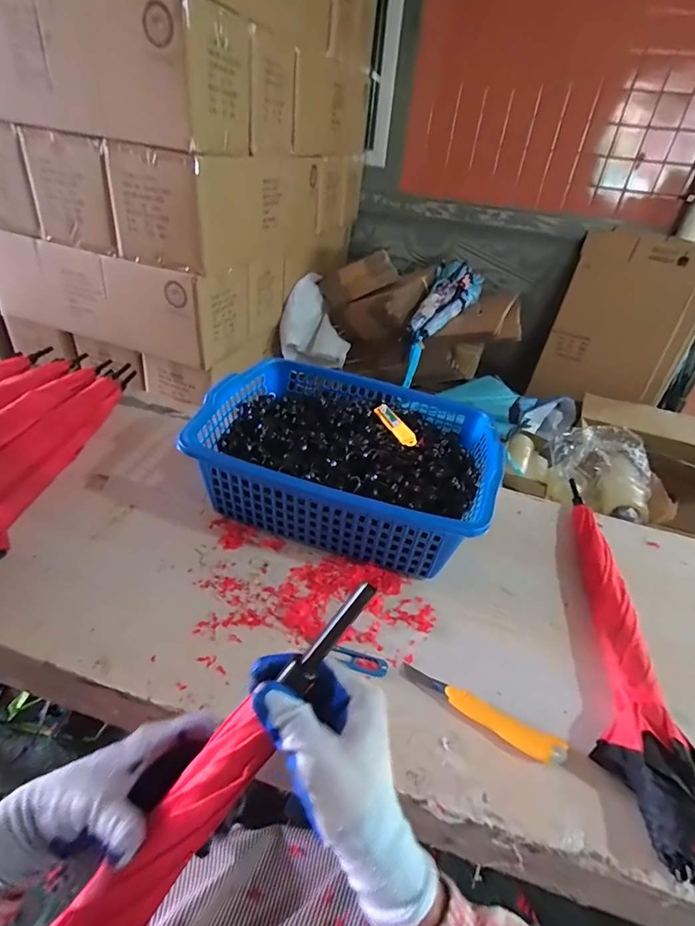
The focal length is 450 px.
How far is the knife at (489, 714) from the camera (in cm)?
55.8
